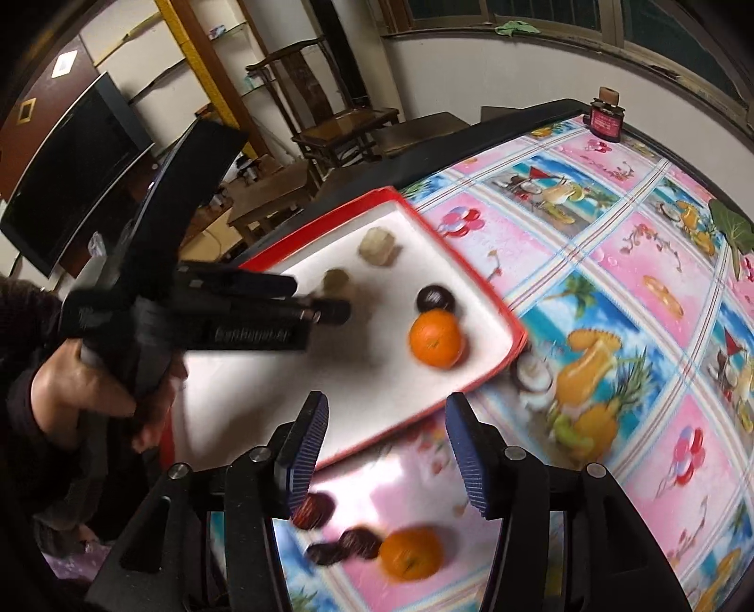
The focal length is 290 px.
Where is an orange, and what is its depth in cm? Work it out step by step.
Pixel: (436, 336)
Edges: (411, 327), (464, 348)
Size in the image = √((464 − 411)² + (348 − 327)²) = 57 px
Actual size ≈ 3.5 cm
Depth = focal length × actual size / size in the image = 290 × 3.5 / 57 = 17.8 cm
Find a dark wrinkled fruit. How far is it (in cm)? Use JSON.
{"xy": [362, 543], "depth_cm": 13.7}
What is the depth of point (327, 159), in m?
1.182
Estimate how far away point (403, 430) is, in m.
0.183
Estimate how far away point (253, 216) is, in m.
1.001
